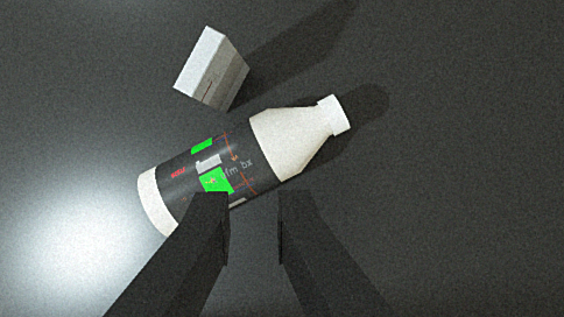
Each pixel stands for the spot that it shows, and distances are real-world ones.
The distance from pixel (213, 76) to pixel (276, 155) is 0.073 m.
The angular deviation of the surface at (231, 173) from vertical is 78°.
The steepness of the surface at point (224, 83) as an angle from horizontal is 90°.
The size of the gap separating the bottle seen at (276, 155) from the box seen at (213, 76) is 0.017 m.
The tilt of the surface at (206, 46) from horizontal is 0°.
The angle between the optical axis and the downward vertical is 4°.
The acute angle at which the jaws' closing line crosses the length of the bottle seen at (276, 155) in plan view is 26°.
